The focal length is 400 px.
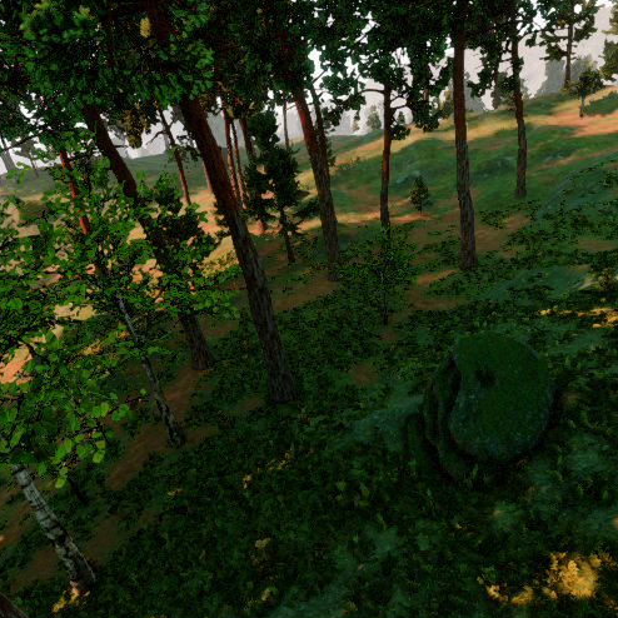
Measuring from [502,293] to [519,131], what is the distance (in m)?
19.3

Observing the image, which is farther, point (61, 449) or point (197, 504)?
point (197, 504)

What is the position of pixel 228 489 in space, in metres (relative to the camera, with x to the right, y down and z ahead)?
(-2.64, 5.86, 12.46)

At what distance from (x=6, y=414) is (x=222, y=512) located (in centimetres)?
712

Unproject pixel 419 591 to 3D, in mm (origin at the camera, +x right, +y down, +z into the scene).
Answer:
(1961, 5077, 7092)

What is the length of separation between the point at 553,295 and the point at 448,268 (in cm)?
980

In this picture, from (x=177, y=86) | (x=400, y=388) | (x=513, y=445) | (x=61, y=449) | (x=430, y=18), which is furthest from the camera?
(x=430, y=18)

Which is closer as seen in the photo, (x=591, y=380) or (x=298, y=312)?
(x=591, y=380)

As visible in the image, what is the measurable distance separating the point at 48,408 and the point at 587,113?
64.3 meters

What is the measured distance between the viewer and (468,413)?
32.6 ft

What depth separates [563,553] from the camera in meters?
6.69

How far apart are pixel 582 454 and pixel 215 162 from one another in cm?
1334

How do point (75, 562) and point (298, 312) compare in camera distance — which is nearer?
point (75, 562)

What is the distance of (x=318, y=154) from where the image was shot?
86.6 ft

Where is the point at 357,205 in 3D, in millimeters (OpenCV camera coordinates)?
(4990, -11014, 44554)

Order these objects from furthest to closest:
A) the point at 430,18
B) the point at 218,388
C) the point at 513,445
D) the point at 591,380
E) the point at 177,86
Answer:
1. the point at 430,18
2. the point at 218,388
3. the point at 177,86
4. the point at 591,380
5. the point at 513,445

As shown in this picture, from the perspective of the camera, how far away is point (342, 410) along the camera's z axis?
15.4 metres

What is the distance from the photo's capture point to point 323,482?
11.2 meters

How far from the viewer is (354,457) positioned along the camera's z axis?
11.8m

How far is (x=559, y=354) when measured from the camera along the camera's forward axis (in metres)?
13.2

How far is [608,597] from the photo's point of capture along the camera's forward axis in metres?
5.77

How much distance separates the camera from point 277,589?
28.0 feet

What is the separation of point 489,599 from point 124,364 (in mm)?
22606
